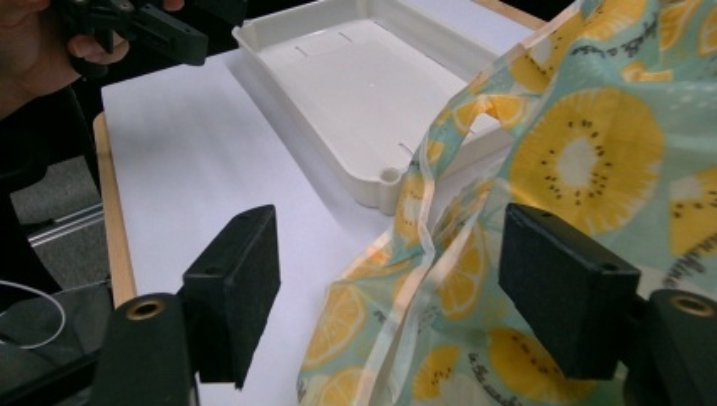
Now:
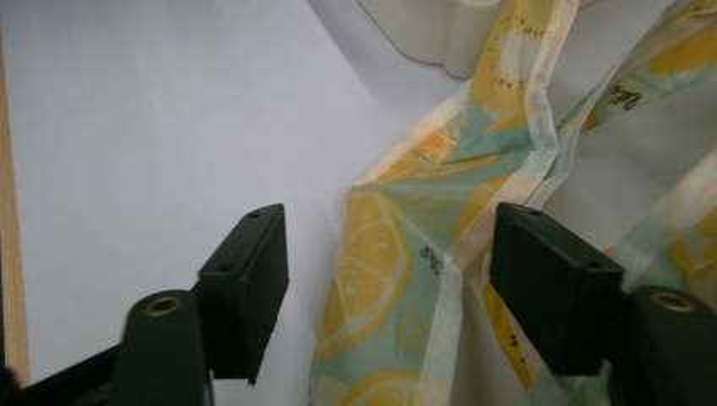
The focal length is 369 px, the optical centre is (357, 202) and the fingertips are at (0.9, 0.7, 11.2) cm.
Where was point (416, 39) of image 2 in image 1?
[363, 195]
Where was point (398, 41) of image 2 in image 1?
[354, 194]
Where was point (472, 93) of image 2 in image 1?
[395, 229]
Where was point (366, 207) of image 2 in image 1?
[343, 292]
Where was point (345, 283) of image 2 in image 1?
[330, 330]
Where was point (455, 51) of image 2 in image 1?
[383, 202]
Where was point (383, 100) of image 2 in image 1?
[347, 230]
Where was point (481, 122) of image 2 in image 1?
[400, 243]
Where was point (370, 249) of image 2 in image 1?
[344, 312]
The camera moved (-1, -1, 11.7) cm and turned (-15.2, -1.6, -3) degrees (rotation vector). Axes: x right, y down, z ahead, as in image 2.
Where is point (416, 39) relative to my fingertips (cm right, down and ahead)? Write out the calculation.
Match in image 1: (363, 195)
Lens distortion: small
With the camera's turn undone = (363, 195) rotated by (15.2, 1.6, 3) degrees = (377, 95)
Shift in y = 95 − 39 = 56 px
Pixels from centre = 95 − 202 = -107 px
Depth = (focal length × move down − pixels from centre × move ahead) / shift = (369 × (-1) − (-107) × 11.7) / 56 = (-369 − (-1251.9)) / 56 = 882.9 / 56 = 15.8 cm
Right of the camera = (x − centre x) × depth / focal length = (416 − 357) × 15.8 / 369 = 2.5 cm
Down from the camera = (y − centre y) × depth / focal length = (39 − 202) × 15.8 / 369 = -7.0 cm
From the fingertips = (right, down, depth) − fingertips = (2.5, -7.0, 15.8) − (0.9, 0.7, 11.2) = (1.6, -7.7, 4.6) cm
Between the fingers? no
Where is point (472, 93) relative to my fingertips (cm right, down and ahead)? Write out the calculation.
Match in image 1: (395, 229)
Lens distortion: small
With the camera's turn undone = (395, 229) rotated by (15.2, 1.6, 3) degrees = (407, 132)
Shift in x = 407 − 472 = -65 px
Pixels from centre = 407 − 357 = 50 px
Depth = (focal length × move right − pixels from centre × move ahead) / shift = (369 × (-1) − 50 × 11.7) / (-65) = (-369 − 585) / (-65) = -954 / (-65) = 14.7 cm
Right of the camera = (x − centre x) × depth / focal length = (472 − 357) × 14.7 / 369 = 4.6 cm
Down from the camera = (y − centre y) × depth / focal length = (93 − 202) × 14.7 / 369 = -4.3 cm
From the fingertips = (right, down, depth) − fingertips = (4.6, -4.3, 14.7) − (0.9, 0.7, 11.2) = (3.7, -5.0, 3.5) cm
Between the fingers? no
